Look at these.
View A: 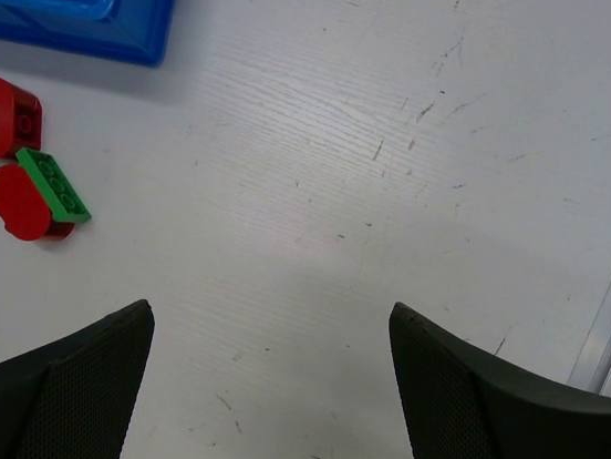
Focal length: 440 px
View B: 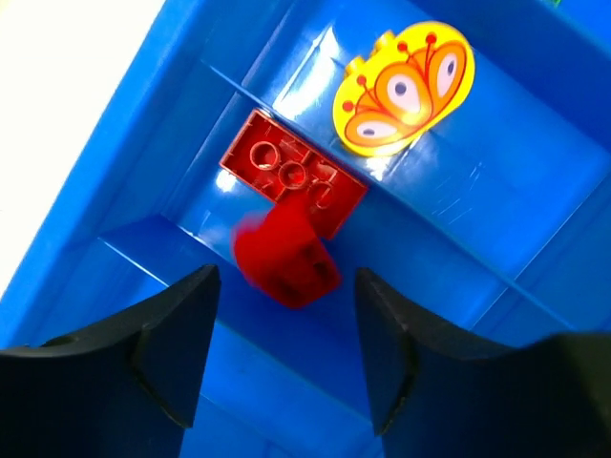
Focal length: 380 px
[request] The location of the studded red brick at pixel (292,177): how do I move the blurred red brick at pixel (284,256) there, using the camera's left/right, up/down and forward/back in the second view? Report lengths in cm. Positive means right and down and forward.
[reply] [0.4, -3.8, -0.5]
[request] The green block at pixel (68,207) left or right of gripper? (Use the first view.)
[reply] left
